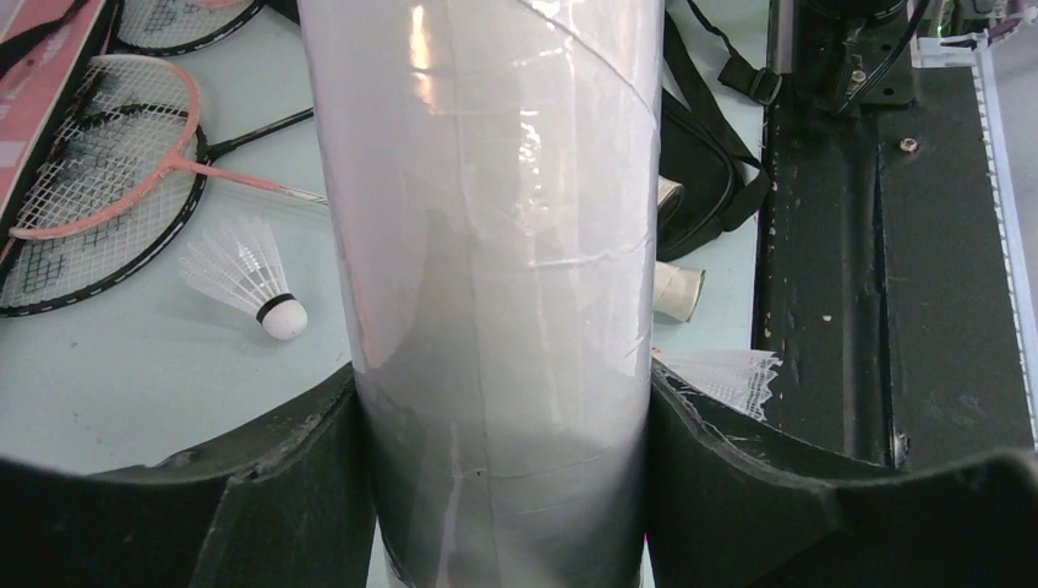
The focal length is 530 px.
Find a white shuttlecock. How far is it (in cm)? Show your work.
Pixel: (231, 263)
Endpoints: (234, 307), (275, 238)
Span in the image = sqrt((275 - 234)^2 + (307 - 238)^2) = 80 px
Physical span ≈ 5.1 cm
Depth = focal length * physical span / span in the image = 530 * 5.1 / 80 = 33.8 cm
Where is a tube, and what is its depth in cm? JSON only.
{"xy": [487, 97], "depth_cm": 6.9}
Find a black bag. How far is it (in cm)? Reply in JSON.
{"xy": [704, 153], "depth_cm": 33.4}
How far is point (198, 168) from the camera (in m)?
0.41
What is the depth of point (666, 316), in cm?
30.8
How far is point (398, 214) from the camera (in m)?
0.08
